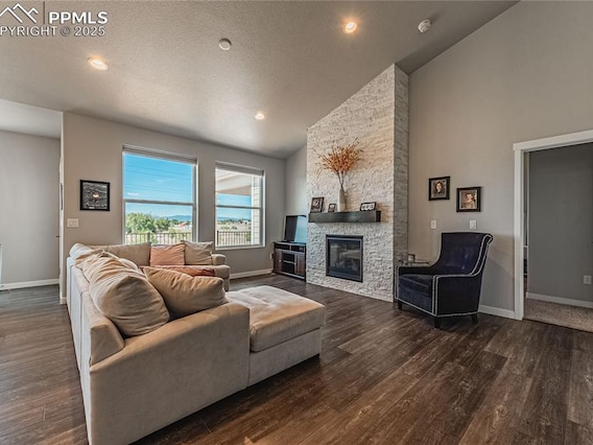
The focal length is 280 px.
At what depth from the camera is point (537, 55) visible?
10.4 feet

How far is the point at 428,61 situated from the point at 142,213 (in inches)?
208

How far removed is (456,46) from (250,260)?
5.27 metres

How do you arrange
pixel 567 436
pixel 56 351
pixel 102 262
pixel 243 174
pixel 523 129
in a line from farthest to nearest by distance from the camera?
1. pixel 243 174
2. pixel 523 129
3. pixel 56 351
4. pixel 102 262
5. pixel 567 436

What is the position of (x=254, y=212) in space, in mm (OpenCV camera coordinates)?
(-953, -227, 6450)

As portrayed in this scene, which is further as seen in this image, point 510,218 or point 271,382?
point 510,218

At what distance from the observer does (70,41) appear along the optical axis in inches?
115

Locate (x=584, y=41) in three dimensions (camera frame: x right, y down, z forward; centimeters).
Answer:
(315, -198, 286)

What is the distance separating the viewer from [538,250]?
402cm

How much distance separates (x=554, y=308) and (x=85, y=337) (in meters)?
5.12

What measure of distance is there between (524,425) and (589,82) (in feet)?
11.5

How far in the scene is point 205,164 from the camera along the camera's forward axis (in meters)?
5.56

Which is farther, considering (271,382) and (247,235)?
(247,235)

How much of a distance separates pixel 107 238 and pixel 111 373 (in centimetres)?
379

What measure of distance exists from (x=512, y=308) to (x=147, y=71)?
5.35m

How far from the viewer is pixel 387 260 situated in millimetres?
4170

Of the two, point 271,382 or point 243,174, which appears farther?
point 243,174

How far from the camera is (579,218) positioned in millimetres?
3655

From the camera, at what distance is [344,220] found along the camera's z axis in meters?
4.65

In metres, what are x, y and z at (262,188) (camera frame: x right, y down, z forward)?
(-0.77, -0.79, 6.52)

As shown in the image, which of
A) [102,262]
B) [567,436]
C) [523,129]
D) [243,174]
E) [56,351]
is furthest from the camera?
[243,174]

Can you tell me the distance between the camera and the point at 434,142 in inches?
161

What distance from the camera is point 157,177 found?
5.10 meters
